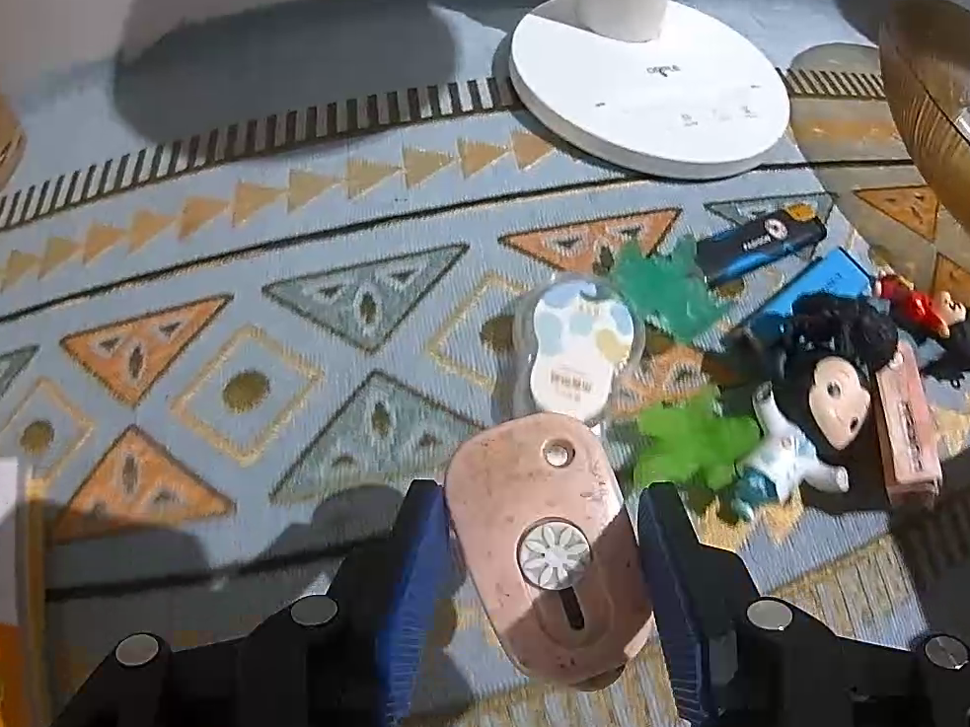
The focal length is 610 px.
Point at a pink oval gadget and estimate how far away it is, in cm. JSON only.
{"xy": [550, 551], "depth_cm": 11.3}
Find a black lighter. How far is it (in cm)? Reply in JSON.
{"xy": [762, 241], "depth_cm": 25.7}
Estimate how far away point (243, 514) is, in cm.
18.6
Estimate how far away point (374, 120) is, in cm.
28.0
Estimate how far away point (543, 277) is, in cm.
24.6
